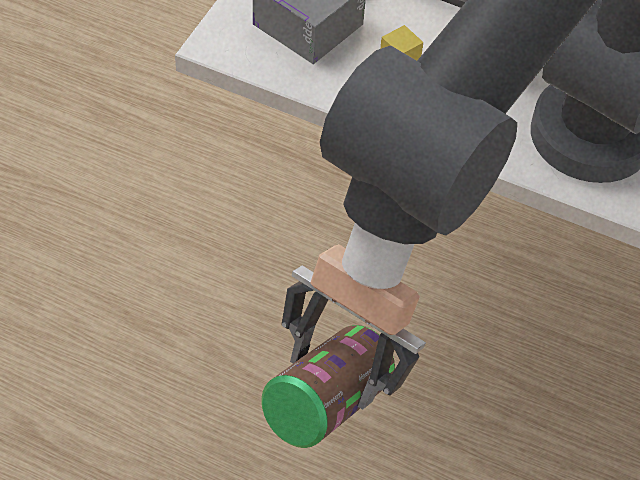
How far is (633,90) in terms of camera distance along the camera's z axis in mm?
1185

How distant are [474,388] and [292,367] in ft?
3.287

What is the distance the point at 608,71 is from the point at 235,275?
1.003 metres

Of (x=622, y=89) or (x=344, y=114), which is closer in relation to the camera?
(x=344, y=114)

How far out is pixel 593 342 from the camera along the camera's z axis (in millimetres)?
2020

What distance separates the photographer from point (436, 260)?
2105 millimetres

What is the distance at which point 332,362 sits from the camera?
3.325 feet

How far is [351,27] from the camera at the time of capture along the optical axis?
1.404m

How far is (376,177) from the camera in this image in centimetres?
89.0

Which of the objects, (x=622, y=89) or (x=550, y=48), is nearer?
(x=550, y=48)

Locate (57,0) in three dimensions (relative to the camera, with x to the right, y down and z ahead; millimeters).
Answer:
(-537, -490, 2443)

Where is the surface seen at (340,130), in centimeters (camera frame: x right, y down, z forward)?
(1.5, -8.2, 88.9)

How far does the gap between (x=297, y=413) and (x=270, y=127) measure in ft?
4.362

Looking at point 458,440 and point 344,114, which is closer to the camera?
point 344,114

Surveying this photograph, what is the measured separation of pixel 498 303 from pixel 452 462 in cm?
31.5

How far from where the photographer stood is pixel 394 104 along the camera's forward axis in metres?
0.873

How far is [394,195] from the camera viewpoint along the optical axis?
0.892 meters

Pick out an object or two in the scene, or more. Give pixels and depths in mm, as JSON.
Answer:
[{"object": "can", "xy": [321, 387], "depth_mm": 985}]
